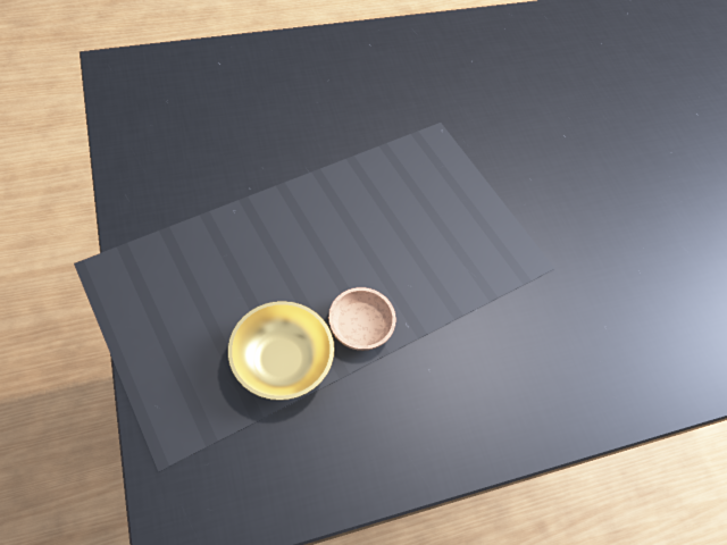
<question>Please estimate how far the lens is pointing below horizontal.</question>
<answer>61 deg</answer>
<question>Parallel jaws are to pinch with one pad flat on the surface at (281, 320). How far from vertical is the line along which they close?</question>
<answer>49 deg</answer>
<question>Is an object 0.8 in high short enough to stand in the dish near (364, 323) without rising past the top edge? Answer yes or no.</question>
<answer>No</answer>
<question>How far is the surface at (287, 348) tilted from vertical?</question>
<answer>90 deg</answer>
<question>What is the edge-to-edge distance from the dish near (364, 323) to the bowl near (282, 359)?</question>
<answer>0.3 in</answer>
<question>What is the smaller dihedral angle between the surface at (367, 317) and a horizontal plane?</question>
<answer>0 deg</answer>
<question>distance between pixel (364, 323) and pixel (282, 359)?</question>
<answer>3.0 in</answer>
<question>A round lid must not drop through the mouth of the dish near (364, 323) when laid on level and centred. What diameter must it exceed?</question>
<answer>2.0 in</answer>
